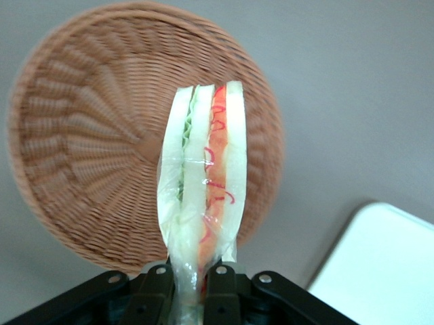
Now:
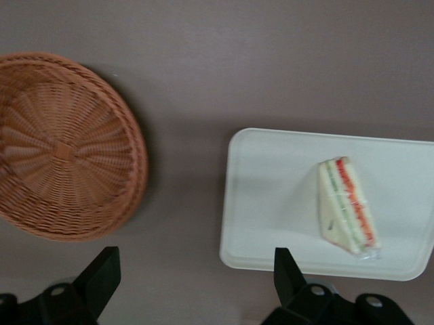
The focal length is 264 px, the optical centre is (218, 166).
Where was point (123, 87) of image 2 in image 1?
hidden
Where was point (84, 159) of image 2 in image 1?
hidden
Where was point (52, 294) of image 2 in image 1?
on the gripper
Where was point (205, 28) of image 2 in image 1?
[391, 73]
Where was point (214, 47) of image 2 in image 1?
[390, 98]
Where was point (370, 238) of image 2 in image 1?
out of view
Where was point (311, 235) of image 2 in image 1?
out of view
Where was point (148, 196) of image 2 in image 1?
hidden
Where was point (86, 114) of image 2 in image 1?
hidden
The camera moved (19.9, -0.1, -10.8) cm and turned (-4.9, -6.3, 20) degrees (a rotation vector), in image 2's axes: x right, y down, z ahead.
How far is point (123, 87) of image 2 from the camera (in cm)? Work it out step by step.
Match in image 1: hidden, so can't triangulate
Estimated depth ≈ 40.9 cm
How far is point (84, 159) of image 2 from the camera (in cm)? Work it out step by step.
Match in image 1: hidden, so can't triangulate
Estimated depth ≈ 43.3 cm
